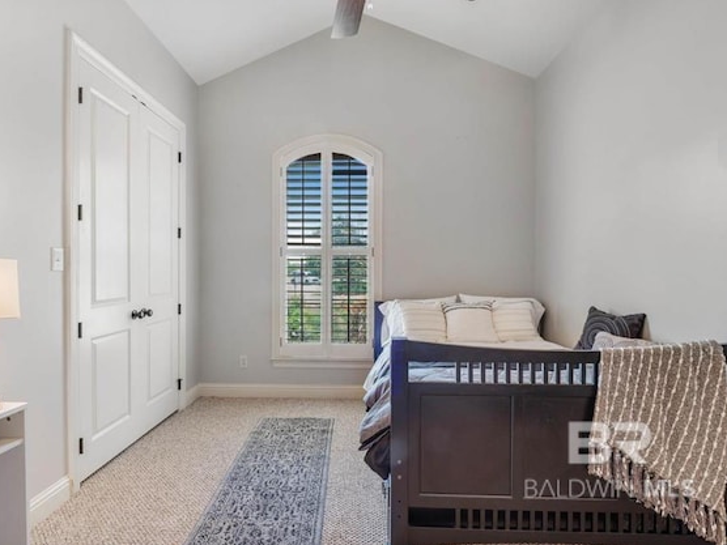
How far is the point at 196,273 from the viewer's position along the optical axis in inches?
161

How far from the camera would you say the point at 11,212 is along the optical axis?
76.0 inches

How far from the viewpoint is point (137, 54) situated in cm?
302

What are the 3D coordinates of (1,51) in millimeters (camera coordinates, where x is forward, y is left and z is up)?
(1892, 1516, 927)

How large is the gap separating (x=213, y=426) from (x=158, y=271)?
1212mm

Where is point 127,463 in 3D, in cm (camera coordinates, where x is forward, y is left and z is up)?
(274, 142, -114)

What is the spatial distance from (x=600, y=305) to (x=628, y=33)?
1.61 m

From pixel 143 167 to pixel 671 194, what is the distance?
3.12 meters

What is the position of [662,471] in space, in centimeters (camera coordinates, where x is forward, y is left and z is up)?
(168, -104, -69)

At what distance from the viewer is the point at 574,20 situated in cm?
327

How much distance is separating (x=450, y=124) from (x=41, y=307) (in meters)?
3.36

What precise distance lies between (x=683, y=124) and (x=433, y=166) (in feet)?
6.78

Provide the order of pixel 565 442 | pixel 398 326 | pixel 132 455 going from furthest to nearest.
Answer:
pixel 398 326, pixel 132 455, pixel 565 442

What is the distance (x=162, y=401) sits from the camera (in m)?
3.47

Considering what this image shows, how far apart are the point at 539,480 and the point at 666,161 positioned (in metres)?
1.69

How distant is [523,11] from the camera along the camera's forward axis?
3.31m

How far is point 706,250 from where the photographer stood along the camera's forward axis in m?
2.13

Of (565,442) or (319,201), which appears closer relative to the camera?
(565,442)

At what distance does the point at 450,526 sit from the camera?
1834 millimetres

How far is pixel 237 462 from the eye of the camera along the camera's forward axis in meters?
2.76

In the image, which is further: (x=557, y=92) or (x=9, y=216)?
(x=557, y=92)

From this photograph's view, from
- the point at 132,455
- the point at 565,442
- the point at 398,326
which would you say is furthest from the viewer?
the point at 398,326
